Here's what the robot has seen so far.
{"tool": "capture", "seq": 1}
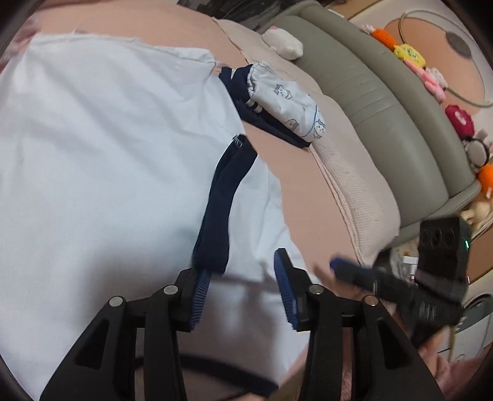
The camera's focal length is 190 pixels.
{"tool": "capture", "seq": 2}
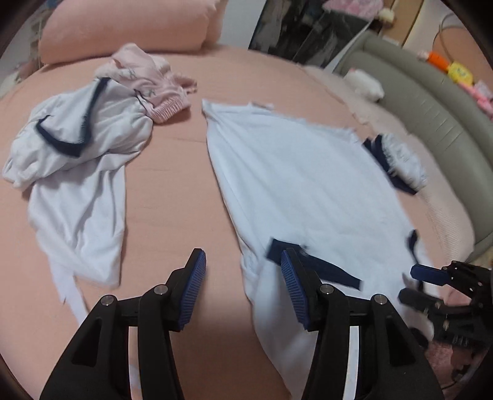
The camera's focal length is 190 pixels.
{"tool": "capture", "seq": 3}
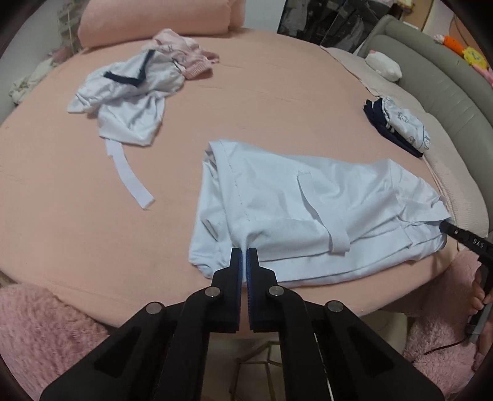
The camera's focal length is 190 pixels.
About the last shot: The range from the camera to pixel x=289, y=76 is 399 mm.
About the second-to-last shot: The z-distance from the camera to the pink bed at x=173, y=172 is 185 mm.
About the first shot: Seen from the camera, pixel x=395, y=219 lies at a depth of 429 mm.
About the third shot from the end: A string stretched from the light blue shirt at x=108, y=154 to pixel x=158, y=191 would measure 49 mm.
